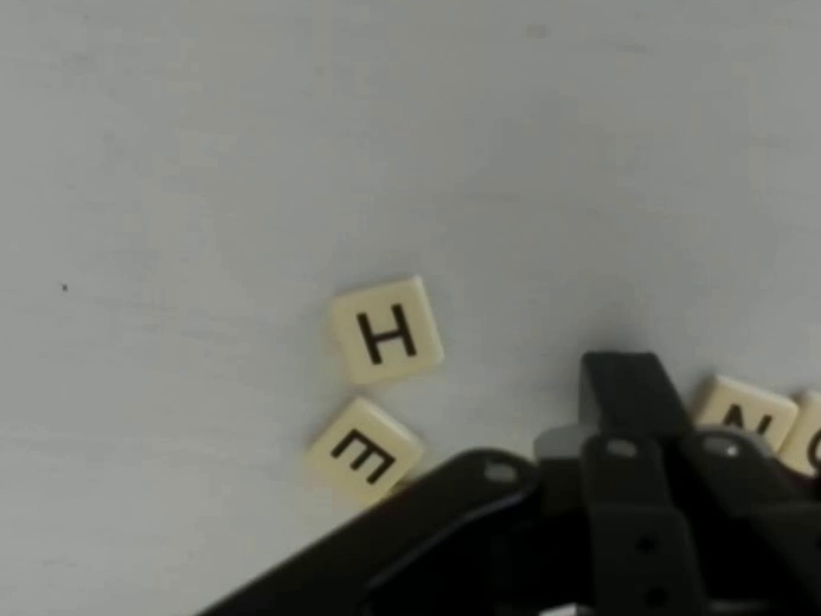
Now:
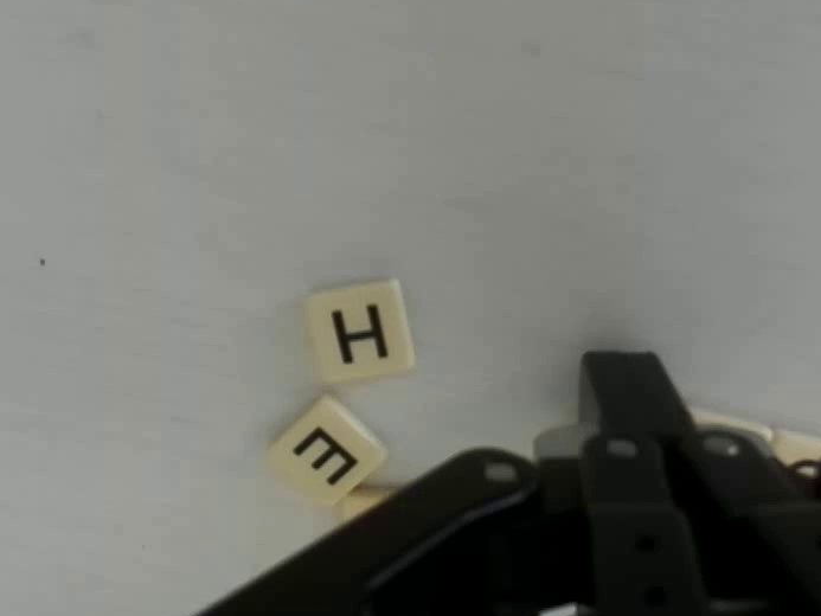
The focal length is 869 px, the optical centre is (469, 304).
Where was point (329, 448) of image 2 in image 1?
[366, 448]
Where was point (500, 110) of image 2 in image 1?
[510, 99]
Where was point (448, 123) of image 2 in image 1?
[458, 116]
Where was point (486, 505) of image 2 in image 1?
on the gripper
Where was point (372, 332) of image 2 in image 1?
[399, 331]
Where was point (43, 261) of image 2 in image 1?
[64, 286]
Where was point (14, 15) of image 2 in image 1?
[11, 44]
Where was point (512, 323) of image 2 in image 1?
[538, 312]
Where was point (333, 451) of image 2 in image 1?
[370, 451]
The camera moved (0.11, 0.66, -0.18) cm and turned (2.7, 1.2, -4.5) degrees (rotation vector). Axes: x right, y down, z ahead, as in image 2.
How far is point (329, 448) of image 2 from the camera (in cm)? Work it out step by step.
In image 1: (366, 448)
Lens distortion: small
Without the rotation = (366, 448) rotated by (-2.7, -1.2, 4.5) degrees = (334, 481)
Disparity in y = 481 - 448 = 33 px
Pixels from centre = 481 - 304 = 177 px
Depth = (focal length * move down - pixels from centre * move ahead) / disparity = (869 * 0.66 - 177 * (-0.18)) / 33 = (573.54 - (-31.86)) / 33 = 605.4 / 33 = 18.3 cm
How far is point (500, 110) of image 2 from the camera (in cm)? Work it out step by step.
In image 1: (510, 99)
Lens distortion: small
Without the rotation = (510, 99) rotated by (-2.7, -1.2, 4.5) degrees = (506, 145)
Disparity in y = 145 - 110 = 35 px
Pixels from centre = 145 - 304 = -159 px
Depth = (focal length * move down - pixels from centre * move ahead) / disparity = (869 * 0.66 - (-159) * (-0.18)) / 35 = (573.54 - 28.62) / 35 = 544.92 / 35 = 15.6 cm
